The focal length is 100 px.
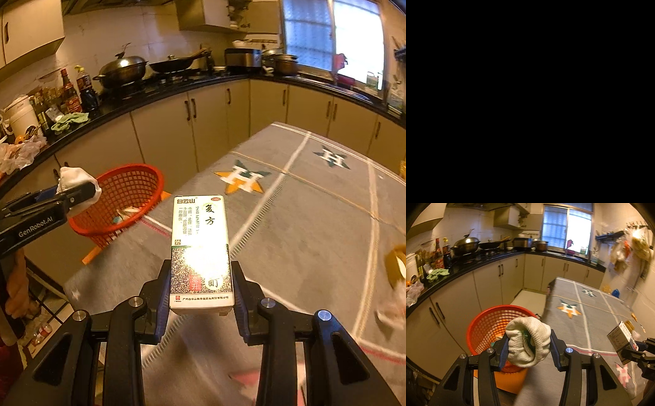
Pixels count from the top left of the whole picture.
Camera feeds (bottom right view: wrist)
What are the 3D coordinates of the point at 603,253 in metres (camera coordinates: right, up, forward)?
(1.354, 0.971, 1.149)

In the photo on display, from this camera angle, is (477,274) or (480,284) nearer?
(477,274)

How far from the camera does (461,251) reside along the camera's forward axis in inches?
24.18

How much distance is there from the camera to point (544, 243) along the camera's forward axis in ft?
5.072

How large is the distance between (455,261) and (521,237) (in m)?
1.169

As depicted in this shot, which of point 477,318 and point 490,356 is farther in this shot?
point 477,318

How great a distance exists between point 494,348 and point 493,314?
9.75 inches

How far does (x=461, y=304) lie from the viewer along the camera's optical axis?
0.576 m

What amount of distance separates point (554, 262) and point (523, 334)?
157.4 centimetres

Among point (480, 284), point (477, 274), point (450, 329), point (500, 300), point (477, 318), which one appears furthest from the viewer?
point (500, 300)

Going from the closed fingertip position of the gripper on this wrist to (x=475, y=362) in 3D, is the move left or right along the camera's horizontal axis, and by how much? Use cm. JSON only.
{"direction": "left", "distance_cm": 4.6}

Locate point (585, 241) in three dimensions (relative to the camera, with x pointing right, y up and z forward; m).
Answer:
(1.204, 1.403, 1.437)

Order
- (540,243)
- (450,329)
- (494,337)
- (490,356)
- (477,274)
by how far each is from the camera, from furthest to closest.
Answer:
1. (540,243)
2. (477,274)
3. (450,329)
4. (494,337)
5. (490,356)

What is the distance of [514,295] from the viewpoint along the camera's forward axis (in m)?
1.566

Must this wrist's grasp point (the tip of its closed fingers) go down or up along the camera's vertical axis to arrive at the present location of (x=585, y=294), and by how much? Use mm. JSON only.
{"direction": "up", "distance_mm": 101}

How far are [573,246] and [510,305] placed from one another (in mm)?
2085

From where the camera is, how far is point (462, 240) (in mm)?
555

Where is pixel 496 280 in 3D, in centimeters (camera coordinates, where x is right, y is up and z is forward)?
(-35.8, 27.8, 95.6)

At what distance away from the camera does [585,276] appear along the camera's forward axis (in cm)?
135.8

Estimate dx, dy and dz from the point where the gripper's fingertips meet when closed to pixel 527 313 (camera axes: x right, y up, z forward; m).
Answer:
(-0.006, 0.015, 0.166)

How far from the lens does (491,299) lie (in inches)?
37.96

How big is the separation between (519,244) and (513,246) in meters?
0.146

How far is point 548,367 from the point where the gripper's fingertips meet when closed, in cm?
10.8

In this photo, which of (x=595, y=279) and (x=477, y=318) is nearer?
(x=477, y=318)

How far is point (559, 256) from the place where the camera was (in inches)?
53.07

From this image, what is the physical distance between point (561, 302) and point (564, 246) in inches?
77.97

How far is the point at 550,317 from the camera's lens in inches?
11.48
